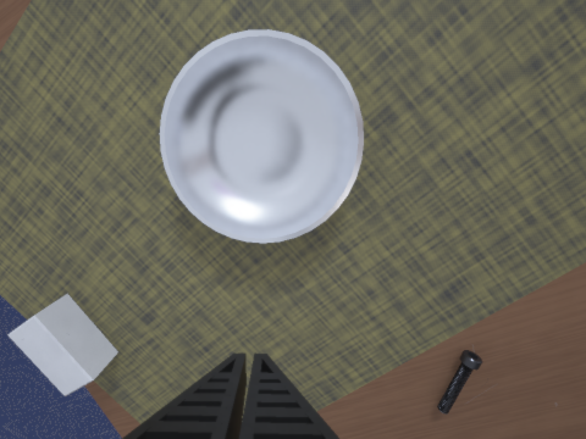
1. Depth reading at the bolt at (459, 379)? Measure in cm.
Maybe 22.6 cm.
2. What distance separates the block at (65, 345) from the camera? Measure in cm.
About 21.5 cm.
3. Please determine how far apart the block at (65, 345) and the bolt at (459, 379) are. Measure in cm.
About 29.3 cm.
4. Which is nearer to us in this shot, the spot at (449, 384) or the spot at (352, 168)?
The spot at (352, 168).
